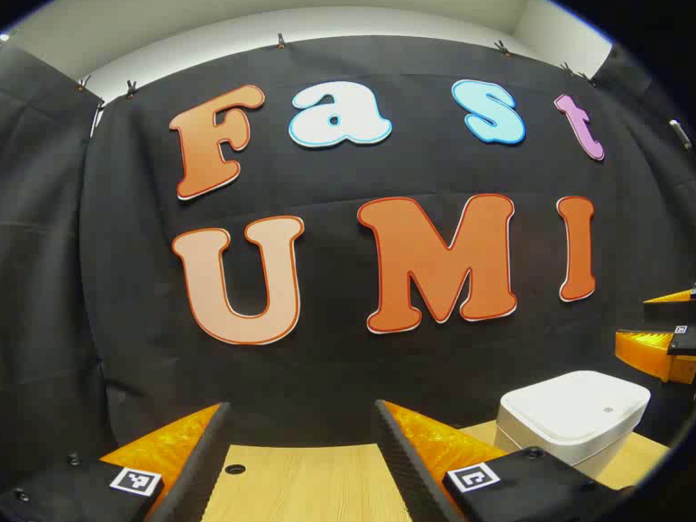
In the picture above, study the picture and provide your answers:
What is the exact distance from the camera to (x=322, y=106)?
55.4 centimetres

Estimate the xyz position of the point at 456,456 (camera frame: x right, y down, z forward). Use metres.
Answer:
(0.042, 0.074, 0.072)

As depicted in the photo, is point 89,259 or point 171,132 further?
point 171,132

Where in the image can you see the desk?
(298, 501)

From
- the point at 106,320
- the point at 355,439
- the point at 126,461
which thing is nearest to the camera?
the point at 126,461

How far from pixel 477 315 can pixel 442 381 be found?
0.570 feet

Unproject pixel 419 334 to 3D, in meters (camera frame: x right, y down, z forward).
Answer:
(0.146, 0.163, 0.540)

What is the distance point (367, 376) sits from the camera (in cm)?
53.3

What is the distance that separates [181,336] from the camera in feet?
1.66

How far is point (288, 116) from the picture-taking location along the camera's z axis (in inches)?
21.81

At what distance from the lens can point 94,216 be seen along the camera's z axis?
1.435 ft

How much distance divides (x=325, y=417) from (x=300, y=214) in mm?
485

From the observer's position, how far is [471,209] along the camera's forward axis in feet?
1.78

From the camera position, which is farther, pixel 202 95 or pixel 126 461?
pixel 202 95

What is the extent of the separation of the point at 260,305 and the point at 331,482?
44.8 cm

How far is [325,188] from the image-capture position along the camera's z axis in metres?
0.54

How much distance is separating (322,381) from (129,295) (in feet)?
1.48

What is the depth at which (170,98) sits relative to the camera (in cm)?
55.1
